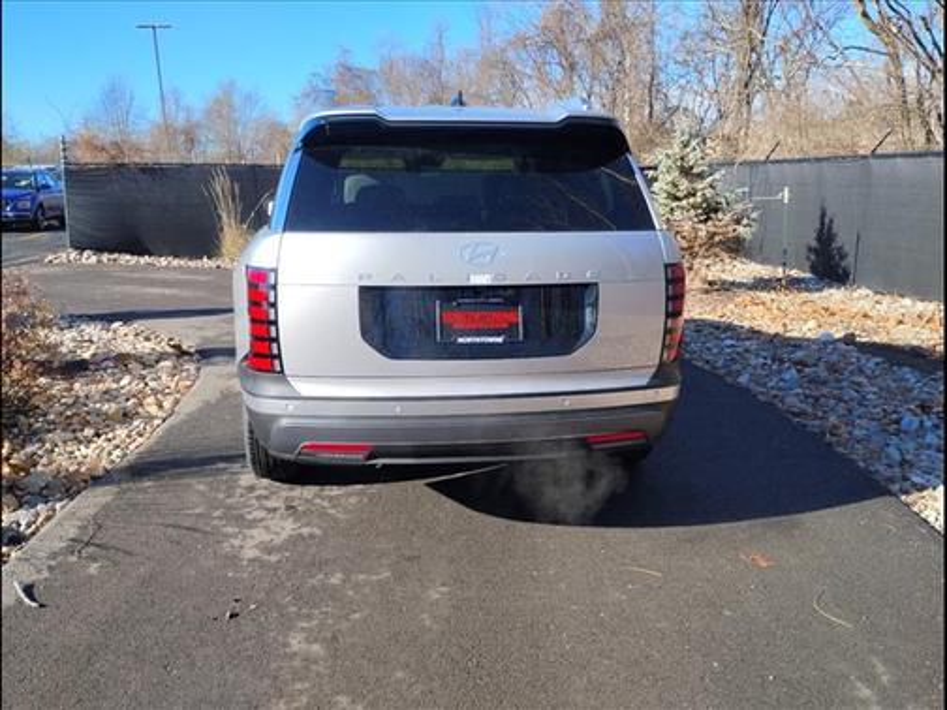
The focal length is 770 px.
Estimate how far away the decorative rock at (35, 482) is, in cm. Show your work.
Edges: (20, 482), (51, 482)
Real span ≈ 13.9 cm
Span in the image = 51 - 20 = 31 px
Distance from the camera = focal length * real span / span in the image = 770 * 13.9 / 31 = 345.3 cm
